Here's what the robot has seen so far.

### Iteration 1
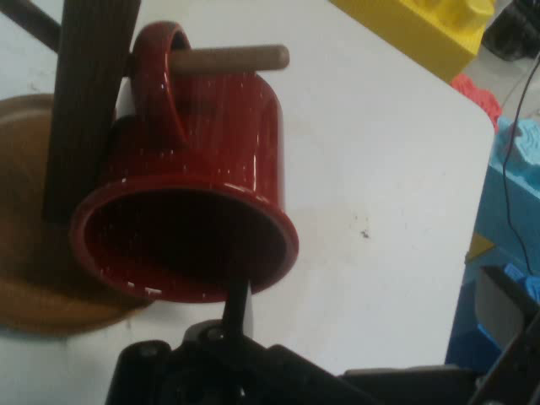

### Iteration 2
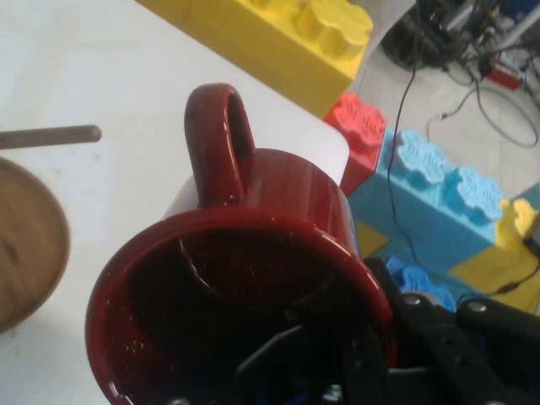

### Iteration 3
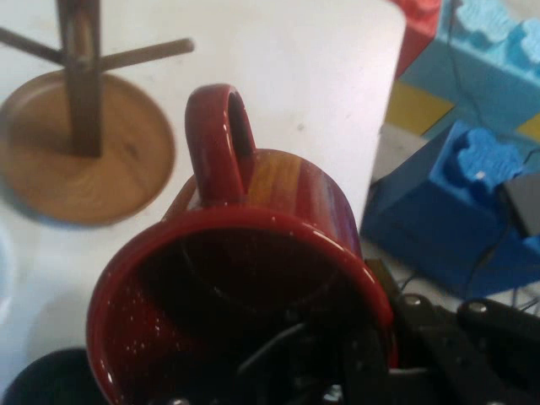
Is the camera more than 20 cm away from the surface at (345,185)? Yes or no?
yes
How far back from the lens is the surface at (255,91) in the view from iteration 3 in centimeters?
53.2 cm or so.
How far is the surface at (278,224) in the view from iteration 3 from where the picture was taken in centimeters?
I'd say 12.9 cm.
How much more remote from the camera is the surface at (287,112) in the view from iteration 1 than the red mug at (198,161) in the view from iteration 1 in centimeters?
Looks like 21.7 cm.
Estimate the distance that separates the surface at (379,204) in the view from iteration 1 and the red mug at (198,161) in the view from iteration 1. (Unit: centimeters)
23.7 cm
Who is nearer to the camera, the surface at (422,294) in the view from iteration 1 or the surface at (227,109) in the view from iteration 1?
The surface at (227,109) in the view from iteration 1 is the nearer one.
